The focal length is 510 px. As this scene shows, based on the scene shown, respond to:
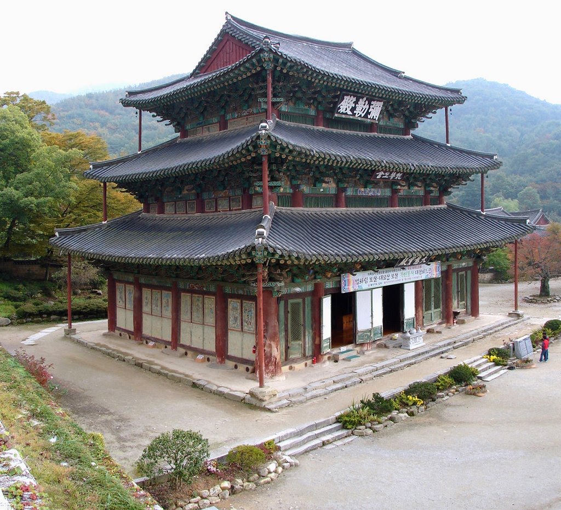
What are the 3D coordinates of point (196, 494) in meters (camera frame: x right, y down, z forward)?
(-1.75, 5.02, 10.62)

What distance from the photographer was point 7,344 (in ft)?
81.1

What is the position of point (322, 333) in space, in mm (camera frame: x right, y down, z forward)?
(1618, 2996, 19266)

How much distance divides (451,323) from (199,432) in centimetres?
1717

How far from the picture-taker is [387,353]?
21062 millimetres

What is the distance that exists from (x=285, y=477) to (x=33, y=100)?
137 feet

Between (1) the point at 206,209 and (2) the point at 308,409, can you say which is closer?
(2) the point at 308,409

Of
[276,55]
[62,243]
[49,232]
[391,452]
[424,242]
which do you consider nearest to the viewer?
[391,452]

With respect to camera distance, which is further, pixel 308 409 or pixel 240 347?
pixel 240 347

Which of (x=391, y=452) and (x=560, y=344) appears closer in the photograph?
(x=391, y=452)

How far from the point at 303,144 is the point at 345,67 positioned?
374 inches

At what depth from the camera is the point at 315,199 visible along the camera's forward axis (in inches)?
786

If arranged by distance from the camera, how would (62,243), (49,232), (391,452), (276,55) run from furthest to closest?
(49,232) > (62,243) > (276,55) > (391,452)

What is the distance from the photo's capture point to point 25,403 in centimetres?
1255

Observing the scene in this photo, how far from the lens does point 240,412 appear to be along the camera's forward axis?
15.2 m

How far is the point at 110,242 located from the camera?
22.5m

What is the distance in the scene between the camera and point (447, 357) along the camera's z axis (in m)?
21.3

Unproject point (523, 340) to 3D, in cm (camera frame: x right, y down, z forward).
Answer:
(1026, 360, 2134)

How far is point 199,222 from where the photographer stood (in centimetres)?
2062

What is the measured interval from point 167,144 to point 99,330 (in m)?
10.5

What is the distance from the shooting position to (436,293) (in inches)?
989

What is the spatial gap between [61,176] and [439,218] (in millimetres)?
23618

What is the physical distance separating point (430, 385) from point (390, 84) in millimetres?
14547
